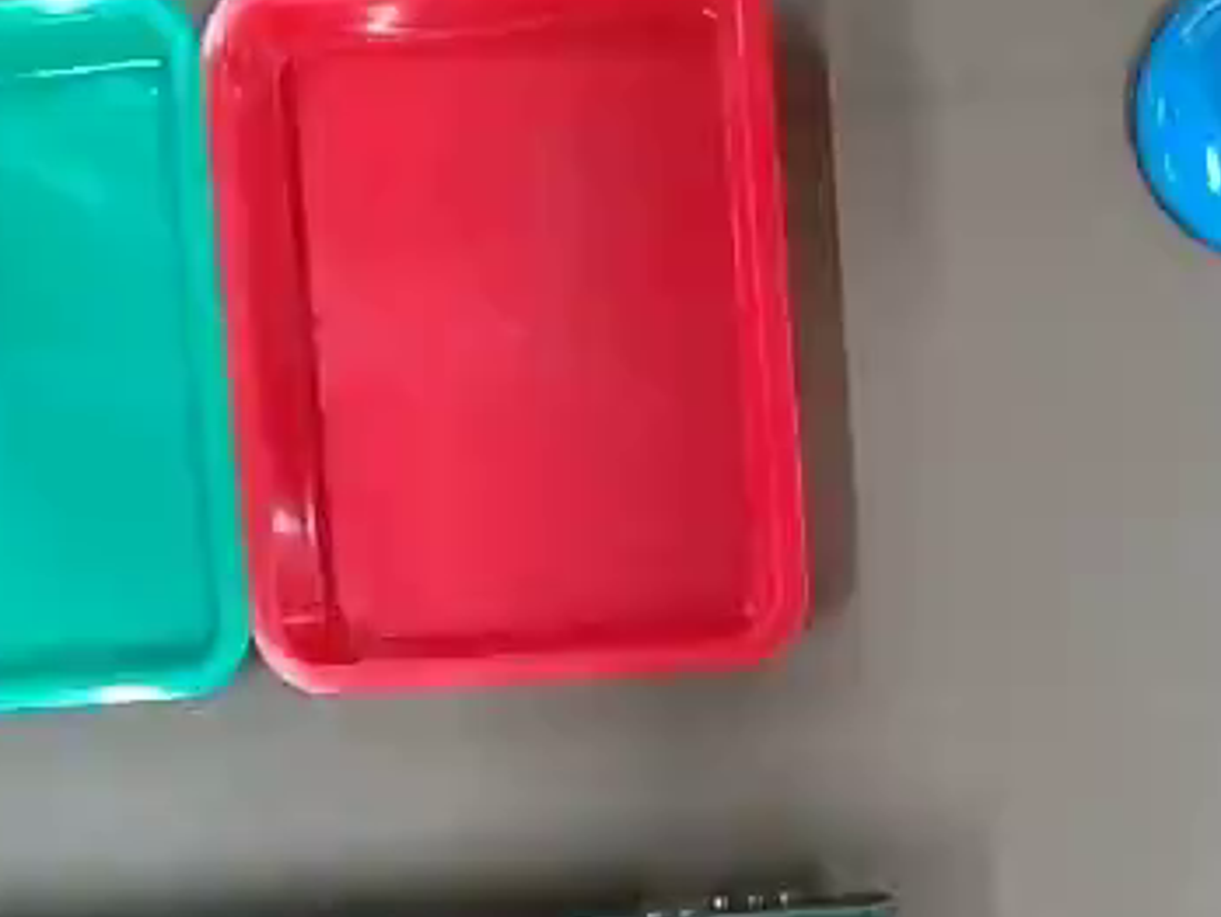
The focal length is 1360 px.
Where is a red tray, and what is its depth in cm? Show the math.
Pixel: (502, 229)
Opposite edges: (233, 336), (787, 296)
Apparent span = √((787 − 233)² + (336 − 296)²) = 555 px
True span ≈ 25.9 cm
Distance from the camera = focal length × true span / apparent span = 1360 × 25.9 / 555 = 63.5 cm
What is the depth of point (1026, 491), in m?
0.637
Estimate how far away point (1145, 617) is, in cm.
63.7
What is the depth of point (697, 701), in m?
0.654
